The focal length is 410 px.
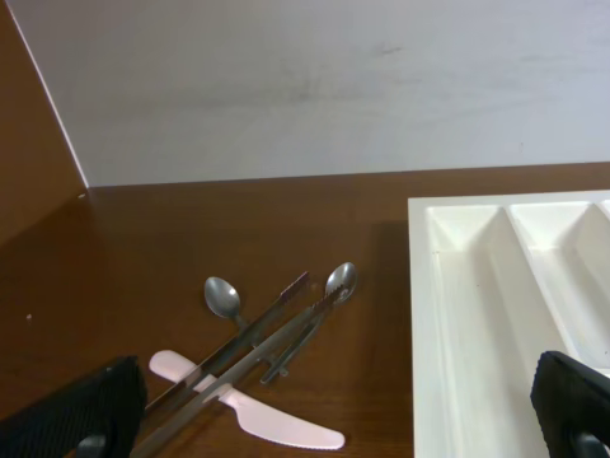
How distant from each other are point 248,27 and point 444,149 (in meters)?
0.315

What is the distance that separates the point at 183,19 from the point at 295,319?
450 mm

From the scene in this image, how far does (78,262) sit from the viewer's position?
51.4cm

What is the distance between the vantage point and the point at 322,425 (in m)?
0.268

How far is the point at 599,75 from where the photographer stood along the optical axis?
0.487 meters

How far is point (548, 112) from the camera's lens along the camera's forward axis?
0.520m

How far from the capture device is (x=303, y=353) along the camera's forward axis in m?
0.327

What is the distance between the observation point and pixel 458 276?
0.380 metres

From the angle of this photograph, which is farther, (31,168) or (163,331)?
(31,168)

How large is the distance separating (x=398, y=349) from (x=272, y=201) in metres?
0.316

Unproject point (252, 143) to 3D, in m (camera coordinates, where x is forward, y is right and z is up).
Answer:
(0.631, -0.077, 0.129)

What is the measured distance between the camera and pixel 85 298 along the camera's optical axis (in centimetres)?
44.7

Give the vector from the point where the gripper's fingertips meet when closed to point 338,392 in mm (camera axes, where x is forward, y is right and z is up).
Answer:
(194, 16, -81)

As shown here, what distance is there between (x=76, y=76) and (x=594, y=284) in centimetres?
72.1

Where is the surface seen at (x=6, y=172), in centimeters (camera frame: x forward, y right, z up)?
(60.5, -40.9, 7.8)

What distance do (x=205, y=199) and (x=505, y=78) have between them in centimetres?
44.6

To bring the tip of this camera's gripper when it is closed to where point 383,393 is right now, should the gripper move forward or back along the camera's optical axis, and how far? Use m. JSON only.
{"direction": "forward", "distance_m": 0.186}

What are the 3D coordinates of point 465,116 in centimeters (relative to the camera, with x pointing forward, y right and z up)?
(54.5, 22.0, 15.4)

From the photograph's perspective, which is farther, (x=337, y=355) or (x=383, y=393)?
(x=337, y=355)

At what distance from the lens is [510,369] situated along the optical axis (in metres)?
0.283

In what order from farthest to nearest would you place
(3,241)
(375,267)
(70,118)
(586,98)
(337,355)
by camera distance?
1. (70,118)
2. (3,241)
3. (586,98)
4. (375,267)
5. (337,355)

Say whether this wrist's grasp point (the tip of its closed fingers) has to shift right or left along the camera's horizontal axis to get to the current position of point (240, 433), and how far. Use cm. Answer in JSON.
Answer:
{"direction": "left", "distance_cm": 5.0}

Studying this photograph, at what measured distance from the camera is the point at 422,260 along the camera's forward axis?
33.1 centimetres

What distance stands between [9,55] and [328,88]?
1.478ft

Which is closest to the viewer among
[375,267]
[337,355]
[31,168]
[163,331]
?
[337,355]

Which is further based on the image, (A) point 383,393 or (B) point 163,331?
(B) point 163,331

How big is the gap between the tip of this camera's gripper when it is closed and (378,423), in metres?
0.195
